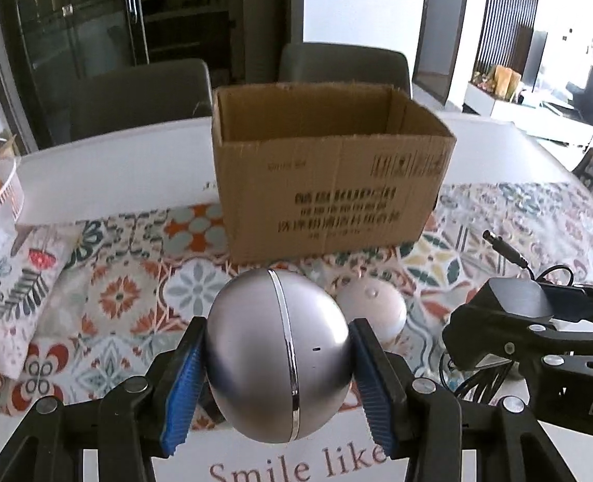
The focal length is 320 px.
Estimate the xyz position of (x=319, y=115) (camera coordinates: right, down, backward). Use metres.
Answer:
(0.031, -0.161, -0.388)

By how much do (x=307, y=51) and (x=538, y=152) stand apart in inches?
26.37

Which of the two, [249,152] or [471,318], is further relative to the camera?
[249,152]

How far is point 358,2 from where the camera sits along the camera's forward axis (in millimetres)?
1129

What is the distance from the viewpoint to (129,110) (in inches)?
24.17

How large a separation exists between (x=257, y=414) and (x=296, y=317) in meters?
0.03

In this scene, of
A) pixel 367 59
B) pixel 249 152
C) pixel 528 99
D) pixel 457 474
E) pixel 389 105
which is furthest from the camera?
pixel 528 99

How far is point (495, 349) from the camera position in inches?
4.17

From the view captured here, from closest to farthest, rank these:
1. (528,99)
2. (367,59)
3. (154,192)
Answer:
(154,192) < (367,59) < (528,99)

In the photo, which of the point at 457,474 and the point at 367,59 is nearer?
the point at 457,474

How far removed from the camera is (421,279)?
1.143ft

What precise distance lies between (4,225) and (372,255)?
0.45 metres

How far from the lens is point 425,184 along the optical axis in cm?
31.1

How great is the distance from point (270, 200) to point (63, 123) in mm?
1736

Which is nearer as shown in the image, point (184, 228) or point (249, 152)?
point (249, 152)

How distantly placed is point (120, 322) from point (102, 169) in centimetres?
33.3

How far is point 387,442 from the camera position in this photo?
0.221 feet

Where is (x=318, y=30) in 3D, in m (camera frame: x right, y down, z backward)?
(0.113, -0.945, -1.211)

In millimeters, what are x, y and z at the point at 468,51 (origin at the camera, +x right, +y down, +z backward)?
(1551, -1682, -2169)

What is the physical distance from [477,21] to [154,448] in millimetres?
3108

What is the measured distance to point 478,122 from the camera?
703mm

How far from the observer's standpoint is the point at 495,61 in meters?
2.12

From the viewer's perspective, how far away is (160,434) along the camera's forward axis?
61 mm
